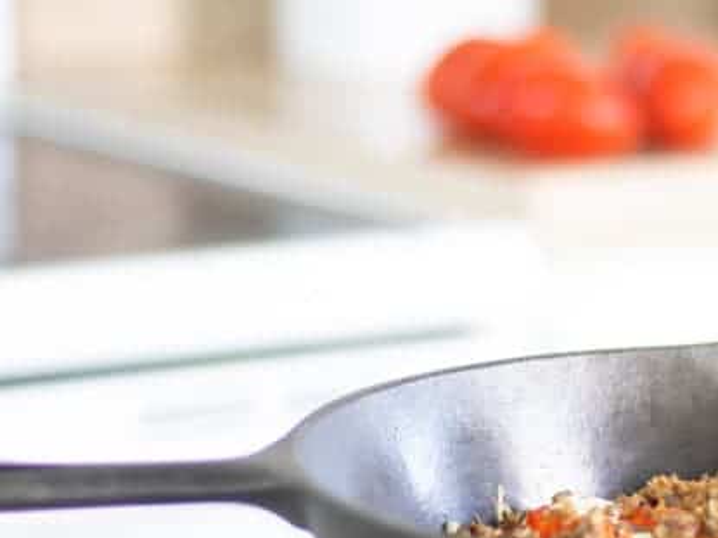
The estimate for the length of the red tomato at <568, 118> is 0.07 metres.
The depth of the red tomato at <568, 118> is 1.79 metres.
